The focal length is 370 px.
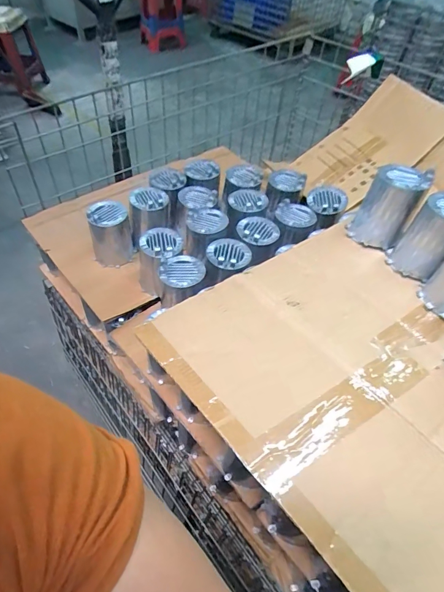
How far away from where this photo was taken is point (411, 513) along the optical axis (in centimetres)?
41.8

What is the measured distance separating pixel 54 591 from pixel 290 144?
1.471 m

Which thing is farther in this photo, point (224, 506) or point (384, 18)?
point (384, 18)

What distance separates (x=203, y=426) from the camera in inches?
23.37

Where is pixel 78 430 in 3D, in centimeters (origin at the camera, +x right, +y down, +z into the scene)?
(-8.0, 7.5, 18.5)

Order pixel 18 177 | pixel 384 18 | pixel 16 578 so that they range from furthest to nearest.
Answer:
1. pixel 384 18
2. pixel 18 177
3. pixel 16 578

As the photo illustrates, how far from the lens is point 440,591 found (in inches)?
14.28

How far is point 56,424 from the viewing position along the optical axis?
0.589 feet

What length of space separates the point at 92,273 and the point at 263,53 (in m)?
0.828

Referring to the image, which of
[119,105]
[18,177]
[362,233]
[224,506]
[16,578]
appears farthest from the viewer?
[119,105]

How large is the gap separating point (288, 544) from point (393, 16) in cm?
169.3

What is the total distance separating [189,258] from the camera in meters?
0.728

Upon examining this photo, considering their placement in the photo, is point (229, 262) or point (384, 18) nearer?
point (229, 262)

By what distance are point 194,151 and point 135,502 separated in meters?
1.170

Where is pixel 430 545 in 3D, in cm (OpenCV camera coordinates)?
(22.5, 27.4, 39.3)

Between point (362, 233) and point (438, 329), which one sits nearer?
point (438, 329)

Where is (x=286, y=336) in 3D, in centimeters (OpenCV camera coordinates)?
(9.3, 6.8, 57.9)

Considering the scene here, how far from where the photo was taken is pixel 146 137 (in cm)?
109.7

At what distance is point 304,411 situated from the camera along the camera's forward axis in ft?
1.606

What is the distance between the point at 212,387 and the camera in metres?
0.506

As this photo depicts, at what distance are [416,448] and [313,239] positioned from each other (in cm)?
41.6

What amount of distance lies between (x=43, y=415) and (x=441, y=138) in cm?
114.2

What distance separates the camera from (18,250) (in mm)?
1813
